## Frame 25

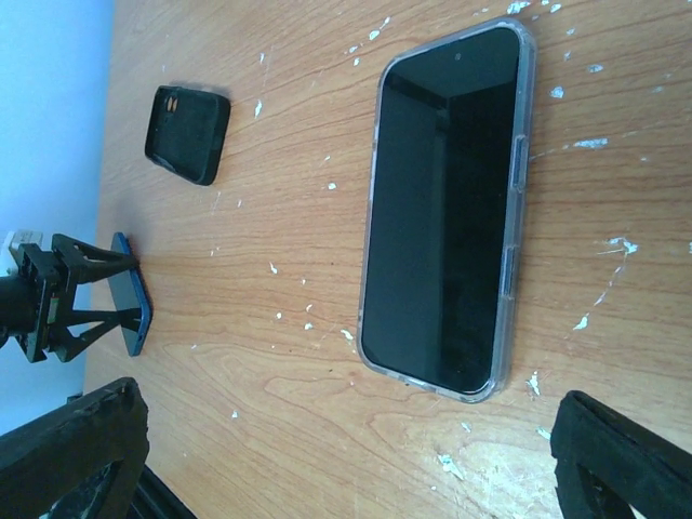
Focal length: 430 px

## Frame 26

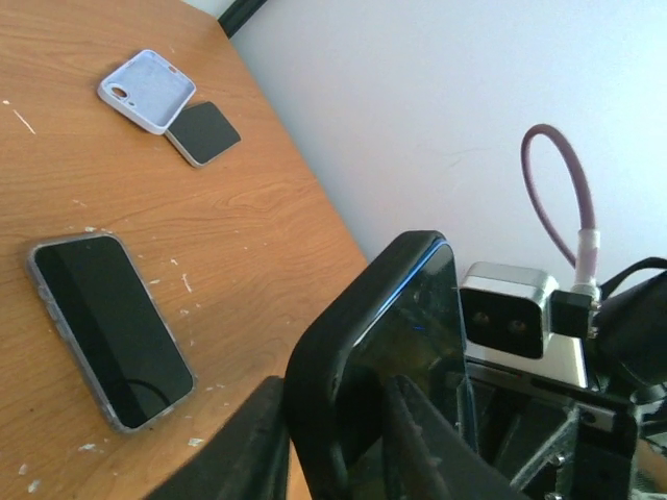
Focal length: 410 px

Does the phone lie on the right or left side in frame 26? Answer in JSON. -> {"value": "left"}
